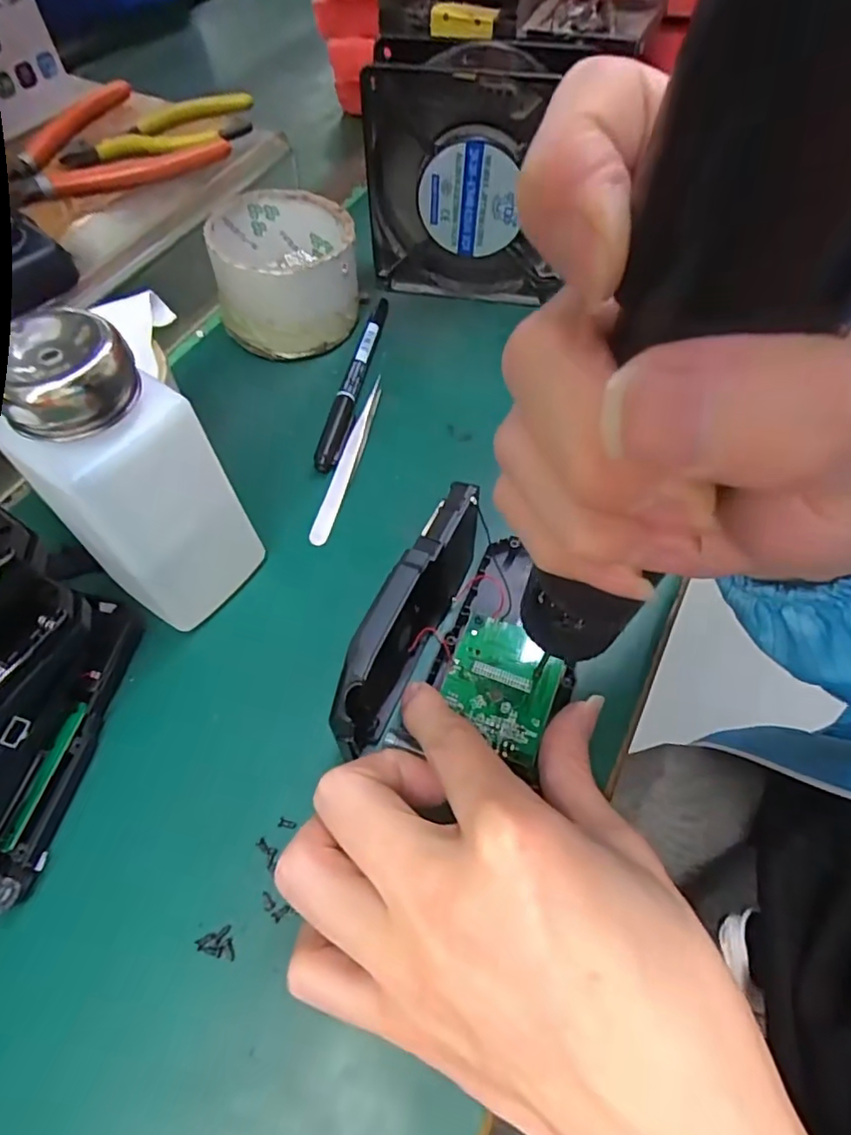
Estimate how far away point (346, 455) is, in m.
0.303
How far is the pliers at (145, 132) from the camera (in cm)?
35.5
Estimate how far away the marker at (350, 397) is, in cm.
33.6
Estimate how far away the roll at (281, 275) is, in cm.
34.5
